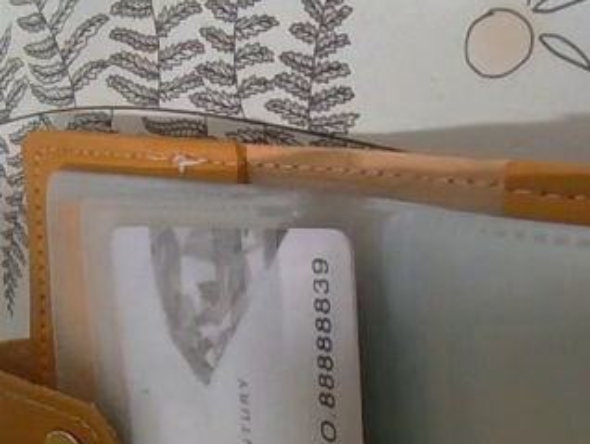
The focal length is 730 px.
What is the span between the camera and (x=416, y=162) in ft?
0.294

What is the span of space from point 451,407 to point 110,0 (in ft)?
0.311

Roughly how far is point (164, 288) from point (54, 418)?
37 millimetres

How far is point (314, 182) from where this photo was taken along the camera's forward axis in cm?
9.8

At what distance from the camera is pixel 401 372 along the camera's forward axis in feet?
0.277

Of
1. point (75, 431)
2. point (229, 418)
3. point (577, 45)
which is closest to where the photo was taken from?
point (577, 45)

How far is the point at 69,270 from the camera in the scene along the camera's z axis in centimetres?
12.9

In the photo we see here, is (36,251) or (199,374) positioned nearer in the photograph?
(199,374)

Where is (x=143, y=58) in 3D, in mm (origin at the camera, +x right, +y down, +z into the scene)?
(-26, -27, 129)

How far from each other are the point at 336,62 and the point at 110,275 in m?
0.051

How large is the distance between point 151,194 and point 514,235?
0.060m

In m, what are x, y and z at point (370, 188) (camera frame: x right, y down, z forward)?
(0.009, -0.004, 0.092)

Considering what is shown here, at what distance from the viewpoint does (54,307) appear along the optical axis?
0.134m

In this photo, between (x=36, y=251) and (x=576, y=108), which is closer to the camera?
(x=576, y=108)

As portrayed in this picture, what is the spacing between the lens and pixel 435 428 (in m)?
0.082

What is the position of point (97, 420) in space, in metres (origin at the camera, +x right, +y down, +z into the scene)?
(-0.033, 0.033, 0.119)

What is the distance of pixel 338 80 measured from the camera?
0.101m

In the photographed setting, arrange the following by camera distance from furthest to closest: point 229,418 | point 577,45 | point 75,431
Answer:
point 75,431 > point 229,418 > point 577,45

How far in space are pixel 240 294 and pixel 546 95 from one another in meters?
0.045

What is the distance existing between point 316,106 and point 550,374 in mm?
51

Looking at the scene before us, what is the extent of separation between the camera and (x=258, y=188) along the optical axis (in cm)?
9.9

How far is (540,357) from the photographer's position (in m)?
0.072

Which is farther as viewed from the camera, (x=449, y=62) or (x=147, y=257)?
(x=147, y=257)
